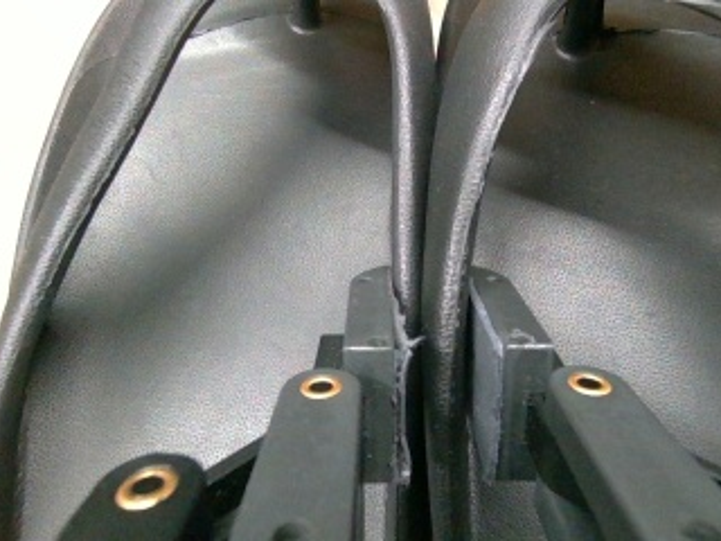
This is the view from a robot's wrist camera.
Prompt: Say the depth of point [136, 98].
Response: Roughly 94 millimeters from the viewpoint.

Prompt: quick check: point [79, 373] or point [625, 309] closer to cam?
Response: Point [625, 309] is closer to the camera.

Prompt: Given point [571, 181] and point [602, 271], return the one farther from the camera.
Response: It's point [571, 181].

